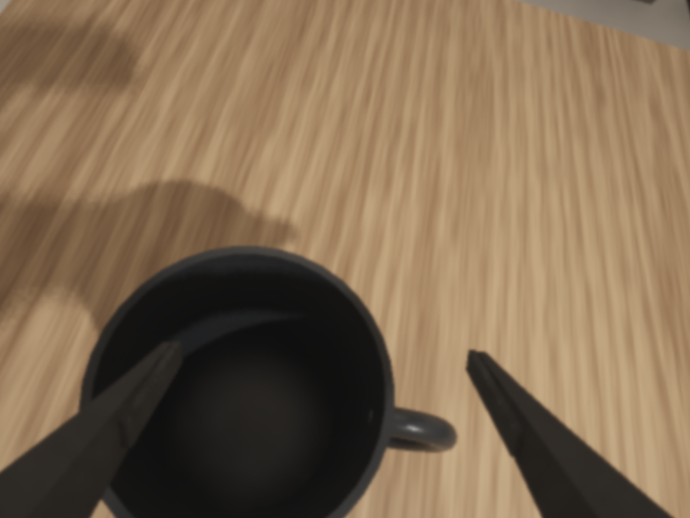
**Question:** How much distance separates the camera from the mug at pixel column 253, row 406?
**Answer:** 22.2 cm

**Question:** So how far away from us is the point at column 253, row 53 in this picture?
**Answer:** 32.5 cm

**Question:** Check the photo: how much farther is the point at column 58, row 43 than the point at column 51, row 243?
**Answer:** 5.6 cm

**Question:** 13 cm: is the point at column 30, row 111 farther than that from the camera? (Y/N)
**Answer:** Y

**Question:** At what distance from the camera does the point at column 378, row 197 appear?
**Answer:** 29.3 cm

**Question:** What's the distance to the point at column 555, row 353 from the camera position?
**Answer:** 27.1 cm

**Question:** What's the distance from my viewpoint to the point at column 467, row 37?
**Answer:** 37.7 cm

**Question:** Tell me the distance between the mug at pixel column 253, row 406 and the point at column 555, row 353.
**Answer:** 18.1 cm

